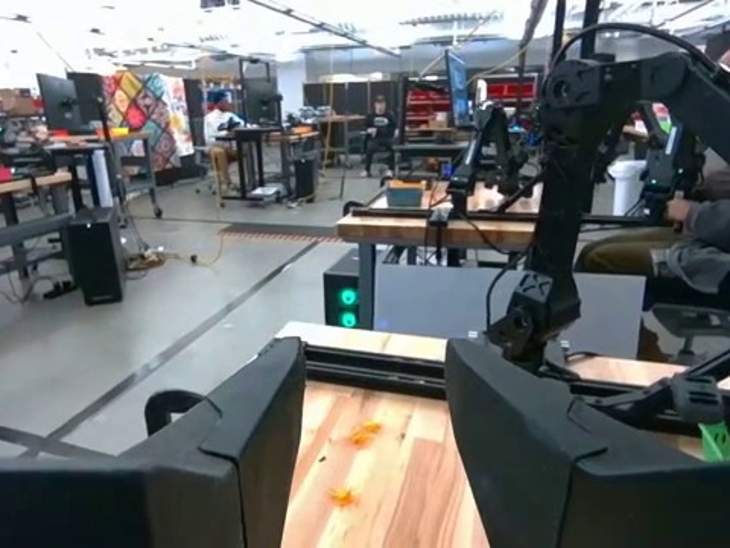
Next, the distance between the point at (323, 340) and the point at (718, 265). Use feet. Round it. Say it as you would aloud.
Five feet

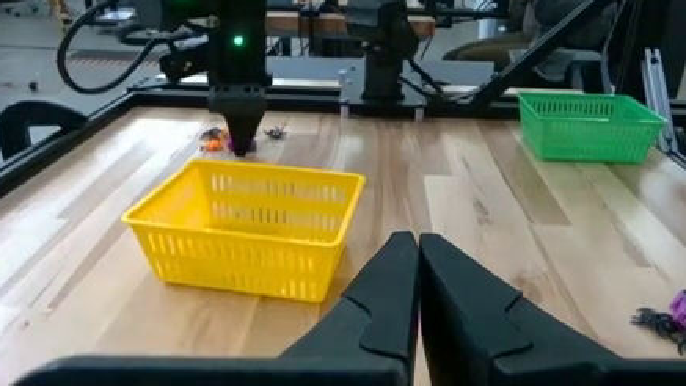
Next, the distance between the point at (598, 165) and the point at (666, 330). Use feet. Round it. Say it as you would aloud.
One foot

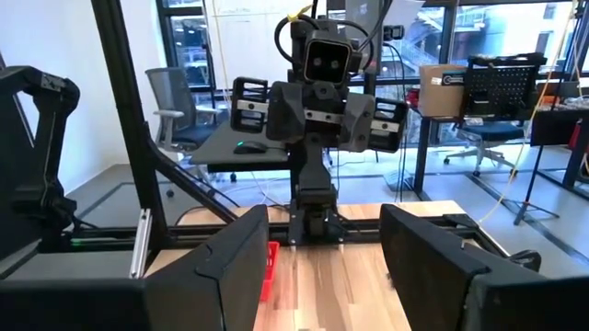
Next, the distance between the point at (342, 93) and the point at (462, 169). Use feet. Round it. Say it as you would aloud.
Eleven feet

